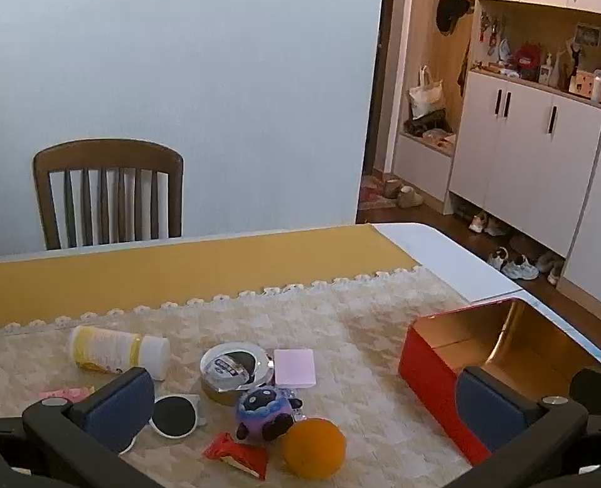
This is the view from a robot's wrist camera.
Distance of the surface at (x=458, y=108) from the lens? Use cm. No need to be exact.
In this image, the depth of the surface at (x=458, y=108) is roughly 301 centimeters.
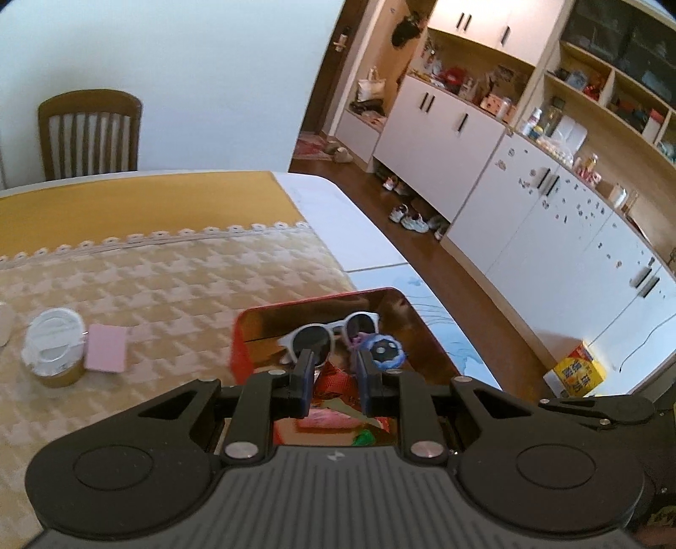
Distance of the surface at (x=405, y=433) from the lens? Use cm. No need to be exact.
In this image, the depth of the surface at (x=405, y=433) is roughly 7 centimeters.
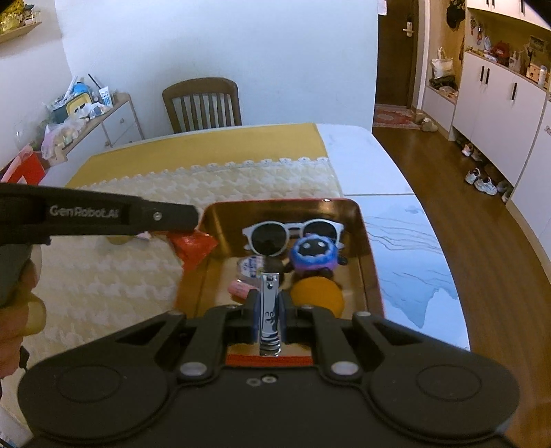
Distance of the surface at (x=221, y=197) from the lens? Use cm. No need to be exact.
In this image, the depth of the surface at (x=221, y=197) is roughly 41 centimeters.
